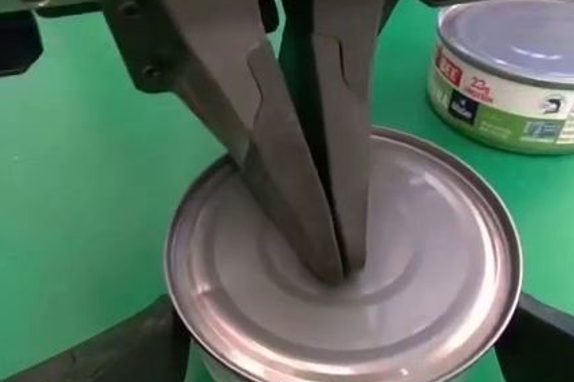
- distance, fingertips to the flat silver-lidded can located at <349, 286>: 12 millimeters
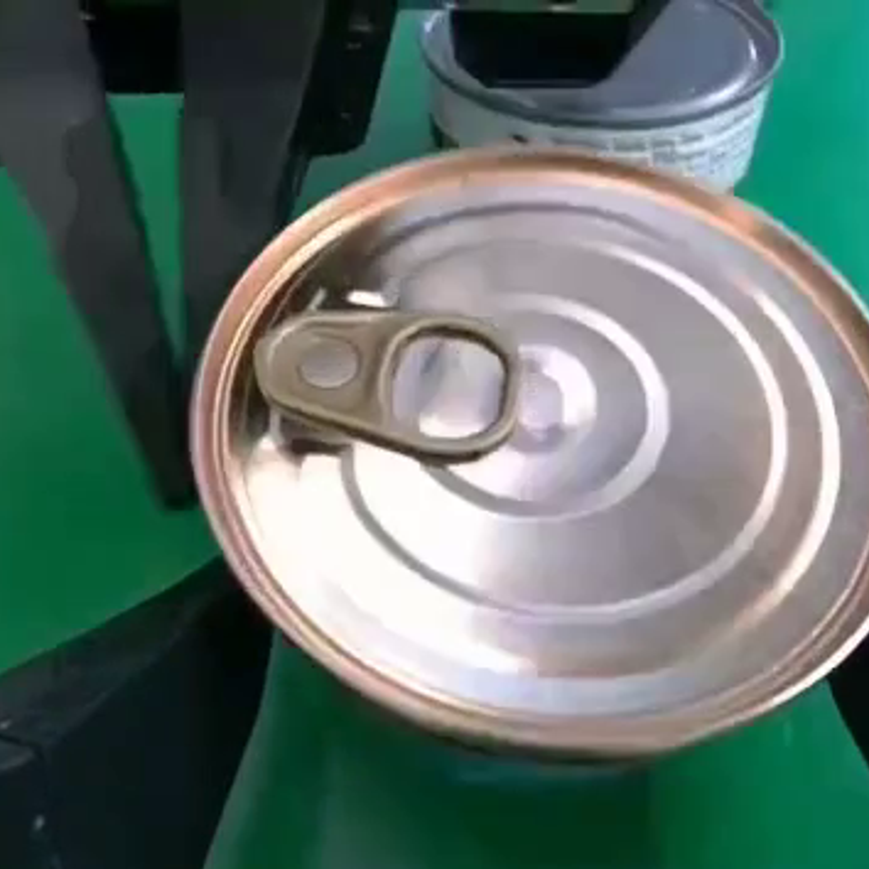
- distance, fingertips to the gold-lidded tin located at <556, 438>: 24 millimeters
